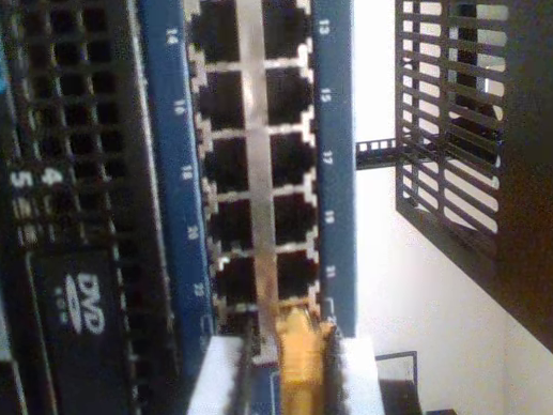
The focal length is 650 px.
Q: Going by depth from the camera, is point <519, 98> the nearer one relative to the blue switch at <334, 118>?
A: No.
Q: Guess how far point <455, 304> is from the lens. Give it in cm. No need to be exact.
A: Its depth is about 455 cm.
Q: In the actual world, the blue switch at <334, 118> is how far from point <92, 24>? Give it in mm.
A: Estimated: 53 mm.
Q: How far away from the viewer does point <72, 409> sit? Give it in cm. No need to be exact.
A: Its depth is about 14 cm.
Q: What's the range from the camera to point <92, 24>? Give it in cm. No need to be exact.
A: It's roughly 12 cm from the lens.
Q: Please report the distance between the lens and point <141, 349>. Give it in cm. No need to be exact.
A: About 14 cm from the camera.
